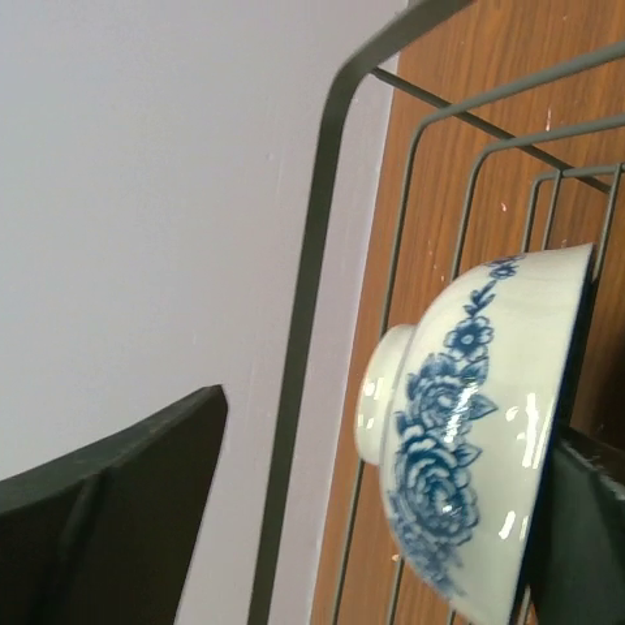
Would you need to slide right to line up with the blue-and-white patterned bowl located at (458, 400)? yes
Give the depth of the blue-and-white patterned bowl relative to the camera. [centimetres] 11 cm
